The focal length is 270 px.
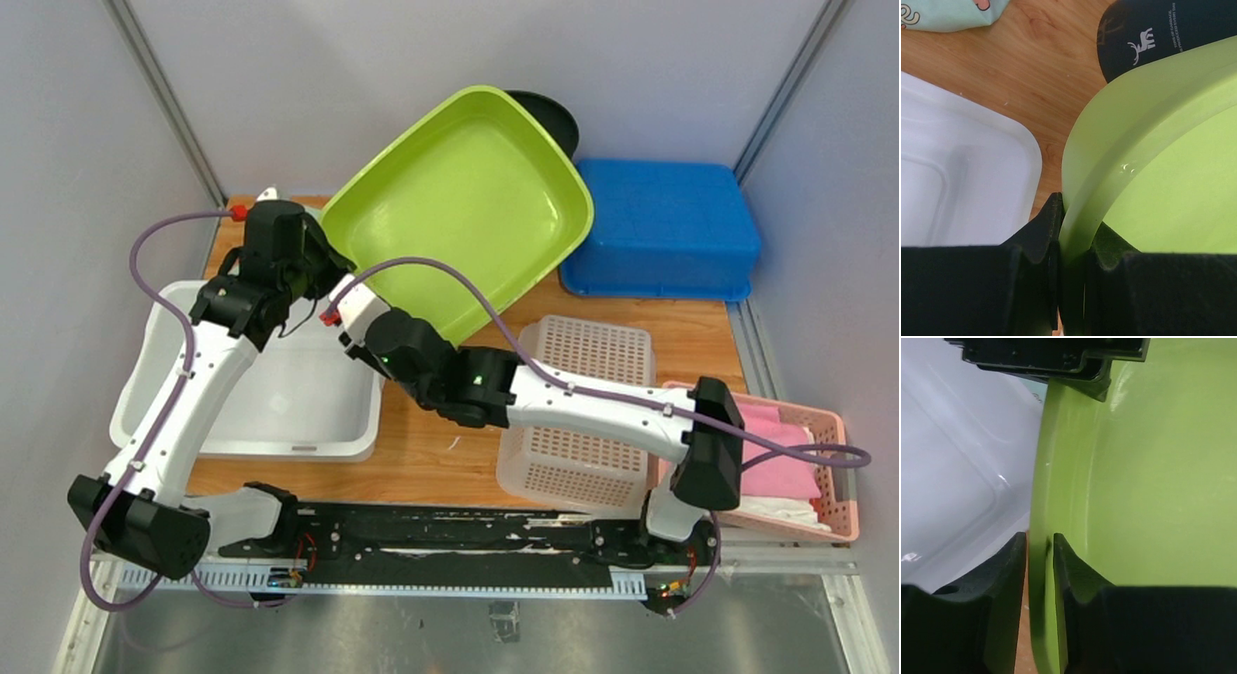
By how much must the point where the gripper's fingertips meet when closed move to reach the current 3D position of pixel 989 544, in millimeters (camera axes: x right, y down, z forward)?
(-99, 36, 238)

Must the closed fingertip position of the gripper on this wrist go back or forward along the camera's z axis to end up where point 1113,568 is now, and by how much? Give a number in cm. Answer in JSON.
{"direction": "forward", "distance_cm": 4.6}

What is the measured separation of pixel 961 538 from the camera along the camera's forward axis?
37.1cm

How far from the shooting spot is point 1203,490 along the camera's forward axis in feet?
0.649

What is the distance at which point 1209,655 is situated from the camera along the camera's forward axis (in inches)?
1.18

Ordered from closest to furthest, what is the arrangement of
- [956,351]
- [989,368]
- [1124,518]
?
[989,368] < [1124,518] < [956,351]

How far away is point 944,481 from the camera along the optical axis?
0.385 m

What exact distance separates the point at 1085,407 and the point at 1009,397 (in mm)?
197

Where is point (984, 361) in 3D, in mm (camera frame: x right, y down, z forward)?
(-32, -54, 100)

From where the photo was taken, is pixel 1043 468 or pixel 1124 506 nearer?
pixel 1043 468

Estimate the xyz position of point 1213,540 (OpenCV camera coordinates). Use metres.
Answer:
(0.101, 0.024, 0.198)

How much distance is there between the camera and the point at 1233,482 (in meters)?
0.198

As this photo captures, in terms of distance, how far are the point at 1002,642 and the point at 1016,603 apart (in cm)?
3.2

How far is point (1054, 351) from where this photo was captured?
9.0 centimetres

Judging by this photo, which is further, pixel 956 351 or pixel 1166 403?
pixel 956 351

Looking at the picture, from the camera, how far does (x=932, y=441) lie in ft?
1.290

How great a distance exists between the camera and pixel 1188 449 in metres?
0.197

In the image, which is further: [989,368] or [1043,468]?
[1043,468]

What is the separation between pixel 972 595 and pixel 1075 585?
0.093 feet

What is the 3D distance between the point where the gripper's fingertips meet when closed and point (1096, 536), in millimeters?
57

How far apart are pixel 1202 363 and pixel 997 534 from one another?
0.317m

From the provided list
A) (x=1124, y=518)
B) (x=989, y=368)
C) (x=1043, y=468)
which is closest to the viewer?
(x=989, y=368)

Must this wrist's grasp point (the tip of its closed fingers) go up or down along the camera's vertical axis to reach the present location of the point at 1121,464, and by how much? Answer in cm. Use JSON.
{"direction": "up", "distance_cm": 4.7}

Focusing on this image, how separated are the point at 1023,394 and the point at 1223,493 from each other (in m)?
0.235

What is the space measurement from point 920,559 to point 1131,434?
0.995 feet

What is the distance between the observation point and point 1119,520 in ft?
0.636

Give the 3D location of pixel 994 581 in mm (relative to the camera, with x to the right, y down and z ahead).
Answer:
(-22, 23, 80)
